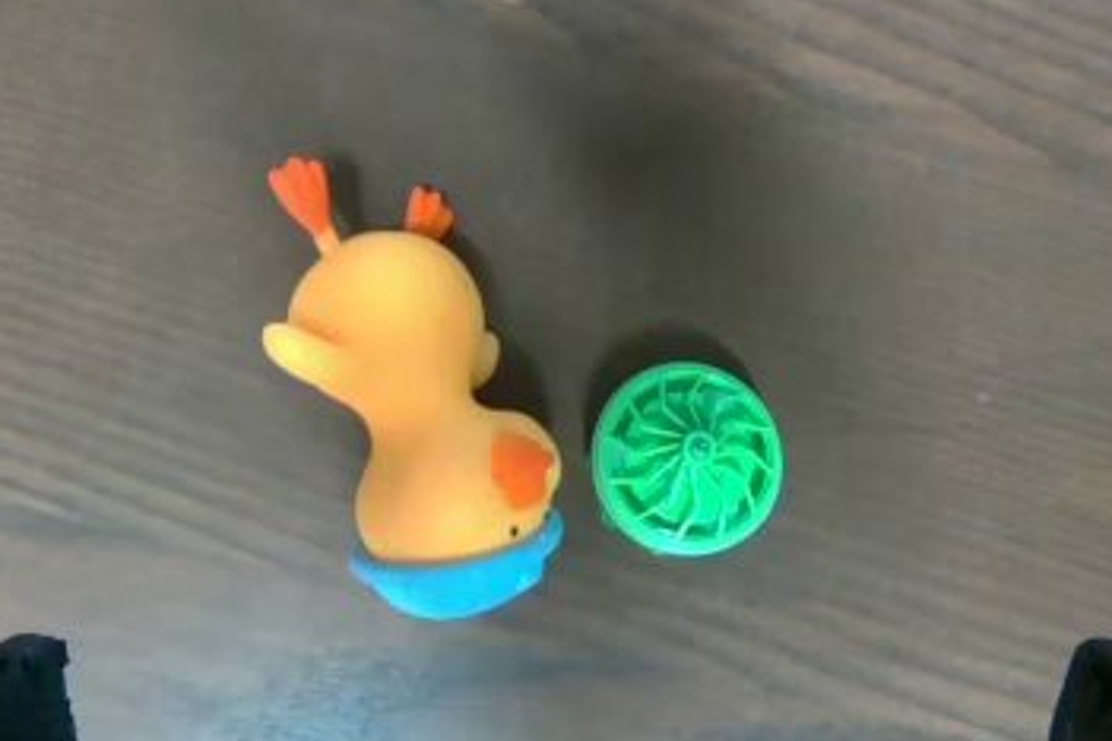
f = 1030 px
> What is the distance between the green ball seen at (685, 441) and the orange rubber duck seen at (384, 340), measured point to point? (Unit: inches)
3 in.
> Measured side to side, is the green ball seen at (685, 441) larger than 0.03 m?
Yep.
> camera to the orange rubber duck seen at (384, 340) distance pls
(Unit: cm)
26 cm.
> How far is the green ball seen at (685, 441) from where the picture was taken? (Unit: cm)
27 cm.
